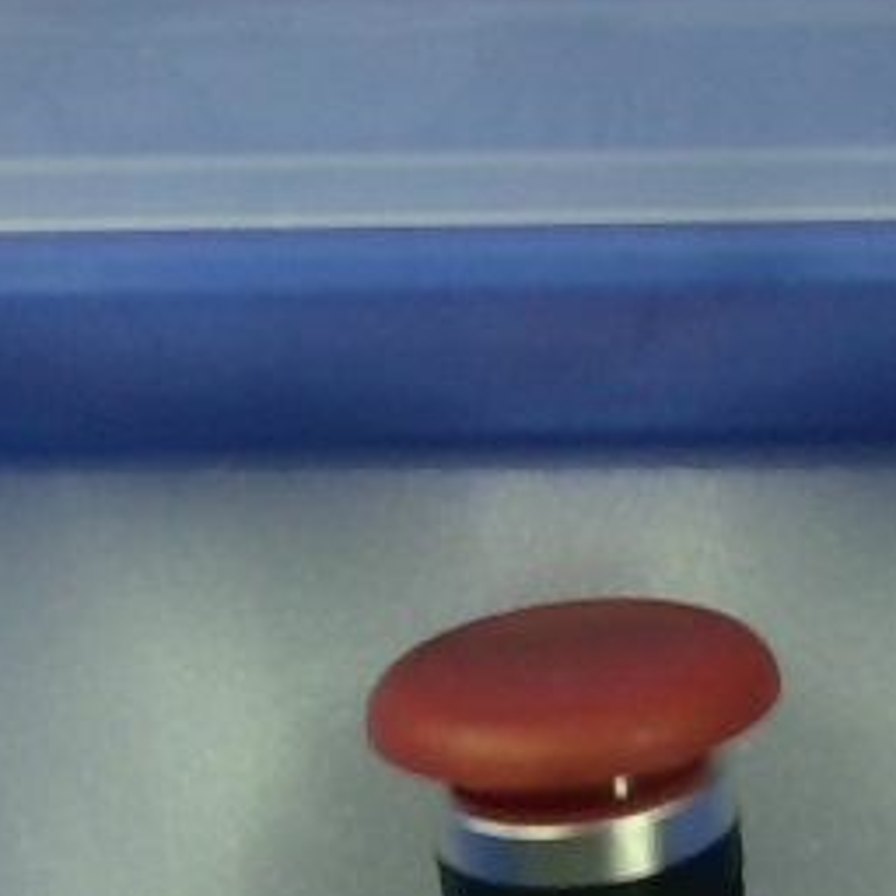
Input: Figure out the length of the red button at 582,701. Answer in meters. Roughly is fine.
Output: 0.04m
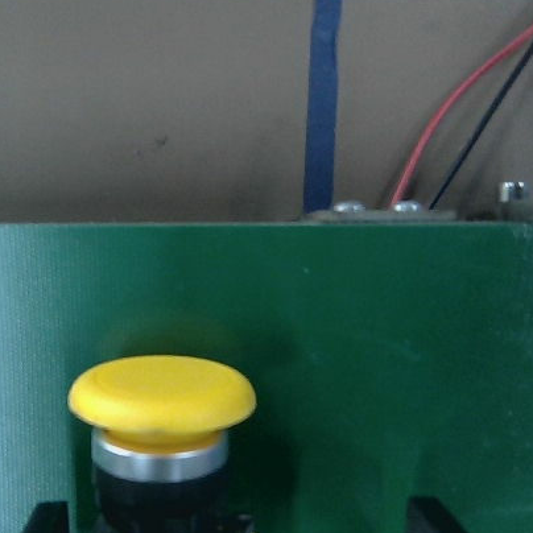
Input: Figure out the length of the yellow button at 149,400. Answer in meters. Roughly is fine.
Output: 0.04m
